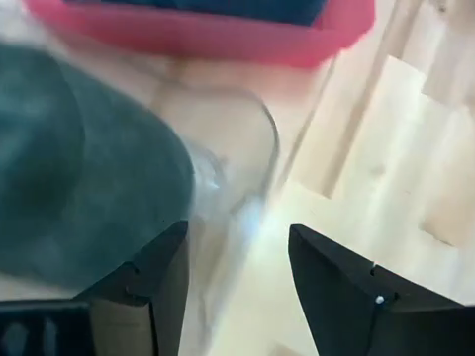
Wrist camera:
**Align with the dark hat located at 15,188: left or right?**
Left.

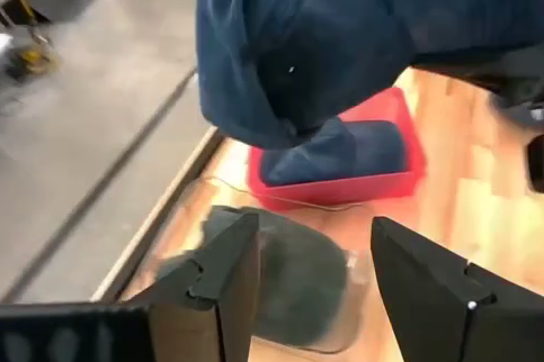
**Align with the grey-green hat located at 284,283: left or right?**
Left.

